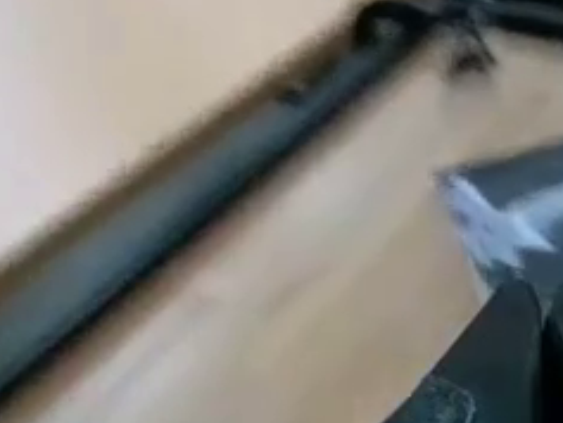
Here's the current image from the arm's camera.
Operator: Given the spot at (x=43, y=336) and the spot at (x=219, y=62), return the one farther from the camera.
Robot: the spot at (x=219, y=62)
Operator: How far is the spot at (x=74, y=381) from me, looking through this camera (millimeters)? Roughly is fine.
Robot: 474 mm
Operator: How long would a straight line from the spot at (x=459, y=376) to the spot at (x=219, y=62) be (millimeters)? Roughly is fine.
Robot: 718 mm
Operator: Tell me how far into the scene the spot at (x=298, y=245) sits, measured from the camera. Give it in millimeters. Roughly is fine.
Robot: 519 mm
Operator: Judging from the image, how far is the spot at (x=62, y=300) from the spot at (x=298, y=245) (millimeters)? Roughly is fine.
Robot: 142 mm
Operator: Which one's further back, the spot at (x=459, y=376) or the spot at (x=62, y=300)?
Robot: the spot at (x=62, y=300)
